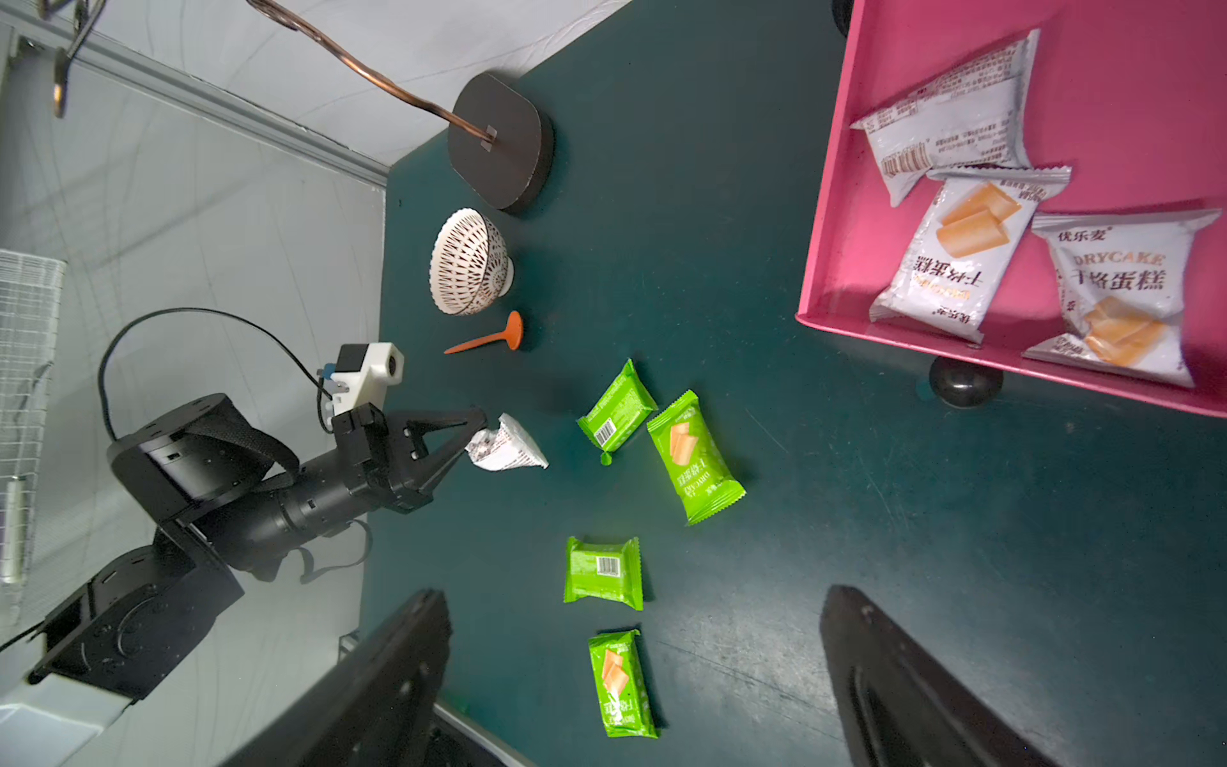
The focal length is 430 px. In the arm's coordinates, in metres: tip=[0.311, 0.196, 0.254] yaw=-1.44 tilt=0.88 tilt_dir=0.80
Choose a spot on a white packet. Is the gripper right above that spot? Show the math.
White packet: at (505, 449)
Going straight down, the gripper lands at: (844, 515)
Gap right in the picture ≈ -0.253 m
Gap up in the picture ≈ 0.040 m
Picture right, in the arm's axes = (cos(yaw), sin(yaw)) = (cos(-1.44), sin(-1.44)) = (0.130, -0.991)
Picture up, in the arm's axes = (-sin(yaw), cos(yaw)) = (0.991, 0.130)
Move = gap right × picture right + gap up × picture up = -0.253 × (0.130, -0.991) + 0.040 × (0.991, 0.130) = (0.007, 0.256) m
New position = tip + move = (0.311, 0.196) + (0.007, 0.256) = (0.318, 0.452) m
Distance to move = √(0.007² + 0.256²) = 0.256 m
Lined up (within 0.02 m)? 0.256 ≥ 0.02, so no
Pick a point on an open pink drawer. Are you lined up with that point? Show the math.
Open pink drawer: at (1129, 73)
Going straight down, the gripper lands at: (844, 515)
Gap right in the picture ≈ 0.139 m
Gap up in the picture ≈ 0.188 m
Picture right, in the arm's axes = (cos(yaw), sin(yaw)) = (cos(-1.44), sin(-1.44)) = (0.130, -0.991)
Picture up, in the arm's axes = (-sin(yaw), cos(yaw)) = (0.991, 0.130)
Move = gap right × picture right + gap up × picture up = 0.139 × (0.130, -0.991) + 0.188 × (0.991, 0.130) = (0.204, -0.113) m
New position = tip + move = (0.311, 0.196) + (0.204, -0.113) = (0.515, 0.083) m
Distance to move = √(0.204² + (-0.113)²) = 0.233 m
Lined up (within 0.02 m)? 0.233 ≥ 0.02, so no
